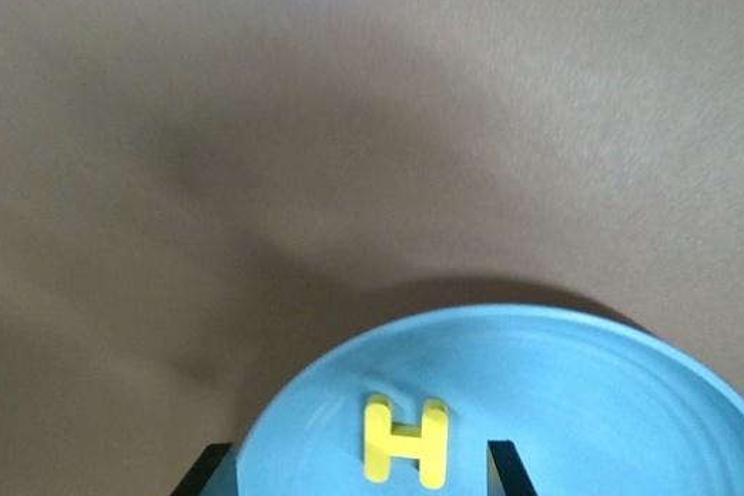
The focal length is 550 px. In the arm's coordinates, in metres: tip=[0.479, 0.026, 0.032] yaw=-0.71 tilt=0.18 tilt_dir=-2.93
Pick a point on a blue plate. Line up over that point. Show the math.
Blue plate: pixel (624, 428)
Where the gripper would land: (375, 410)
Gap right in the image ≈ 0.086 m
Gap up in the image ≈ -0.006 m
Image right, in the arm's axes = (cos(yaw), sin(yaw)) = (cos(-0.71), sin(-0.71)) = (0.758, -0.652)
Image up, in the arm's axes = (-sin(yaw), cos(yaw)) = (0.652, 0.758)
Move = gap right · image right + gap up · image up = 0.086 · (0.758, -0.652) + (-0.006) · (0.652, 0.758) = (0.061, -0.061) m
Goal = tip + move = (0.479, 0.026) + (0.061, -0.061) = (0.540, -0.035) m
Length of the move = √(0.061² + (-0.061)²) = 0.086 m
Lined up before moving (within 0.02 m)? 0.086 ≥ 0.02, so no
